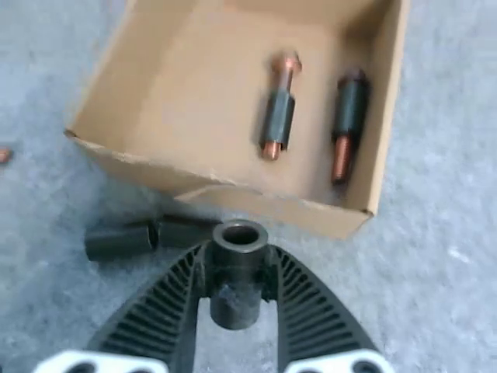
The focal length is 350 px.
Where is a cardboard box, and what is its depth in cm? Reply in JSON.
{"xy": [168, 118], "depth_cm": 23.5}
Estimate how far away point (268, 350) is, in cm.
18.6
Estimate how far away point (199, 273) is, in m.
0.110
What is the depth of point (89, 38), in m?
0.259
